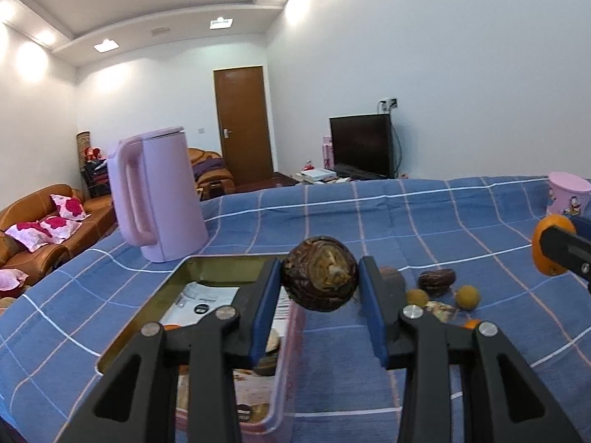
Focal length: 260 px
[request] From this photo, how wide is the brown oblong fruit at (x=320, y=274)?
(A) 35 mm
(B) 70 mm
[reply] (A) 35 mm
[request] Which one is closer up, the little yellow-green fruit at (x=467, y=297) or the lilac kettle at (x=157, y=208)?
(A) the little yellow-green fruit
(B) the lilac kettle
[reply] (A) the little yellow-green fruit
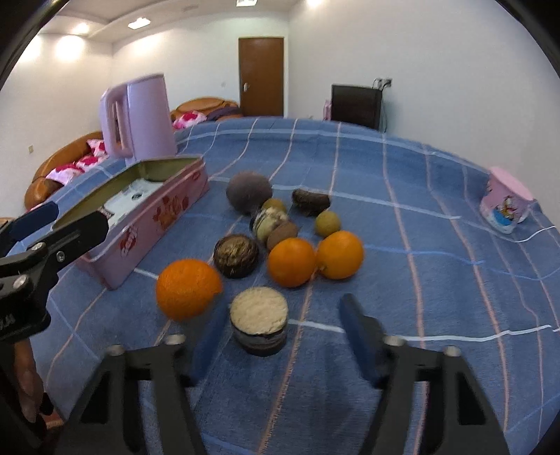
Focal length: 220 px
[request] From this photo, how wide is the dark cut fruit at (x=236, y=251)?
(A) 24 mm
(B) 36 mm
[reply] (B) 36 mm
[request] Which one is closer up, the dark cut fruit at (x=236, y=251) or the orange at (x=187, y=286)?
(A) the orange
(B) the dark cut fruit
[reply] (A) the orange
